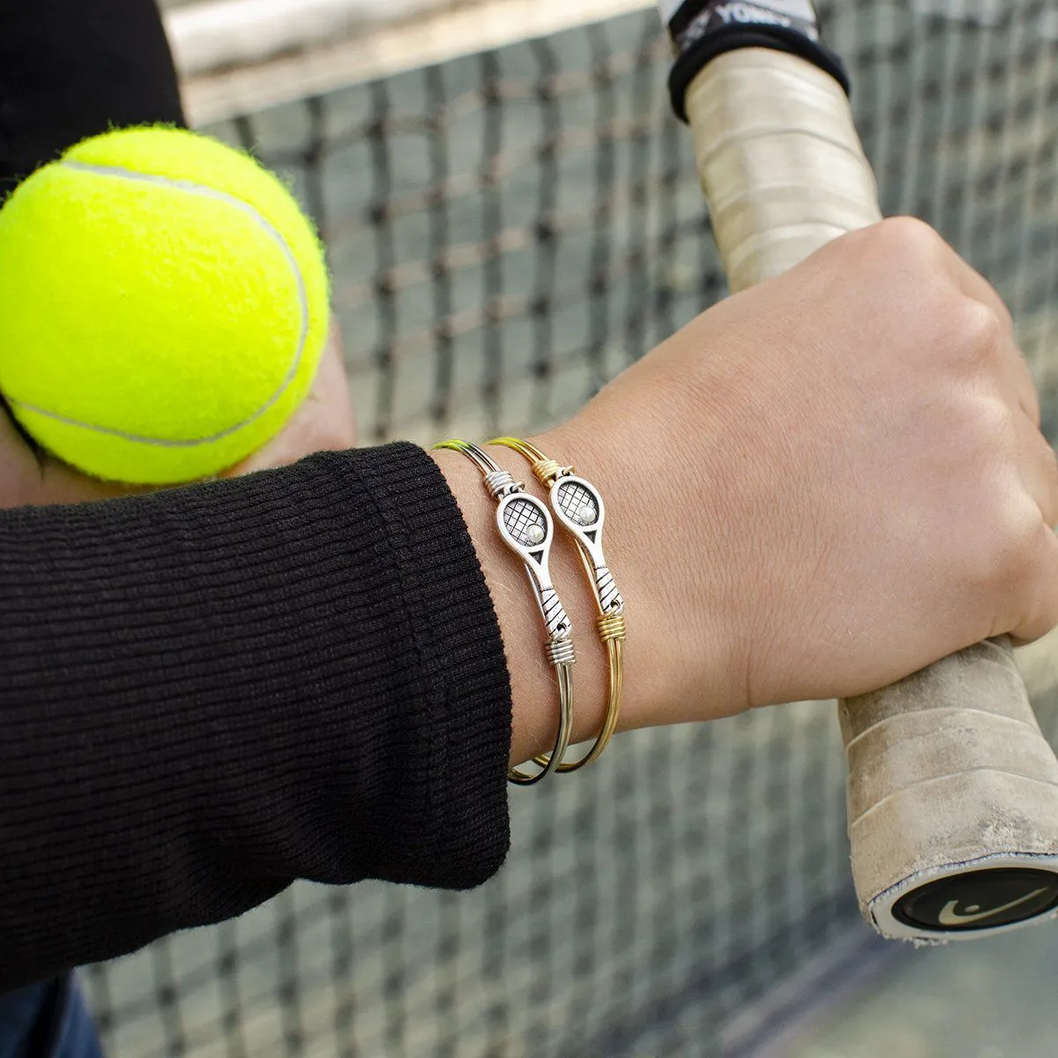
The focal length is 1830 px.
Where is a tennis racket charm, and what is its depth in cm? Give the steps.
Location: (534, 554)
Edges: (513, 492), (570, 659)
Span in pixels = sqrt((570 - 513)^2 + (659 - 492)^2) = 176 px
True span: about 3.2 cm
Depth = focal length * true span / span in pixels = 1830 * 3.2 / 176 = 33.3 cm
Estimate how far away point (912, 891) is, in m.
0.328
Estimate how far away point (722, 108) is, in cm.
40.6
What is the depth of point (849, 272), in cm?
36.0
